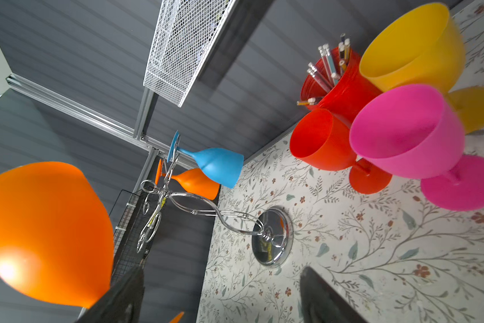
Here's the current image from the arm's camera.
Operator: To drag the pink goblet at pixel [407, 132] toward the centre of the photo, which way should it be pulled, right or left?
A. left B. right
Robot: A
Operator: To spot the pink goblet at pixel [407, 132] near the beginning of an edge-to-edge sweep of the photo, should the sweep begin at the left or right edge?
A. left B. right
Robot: B
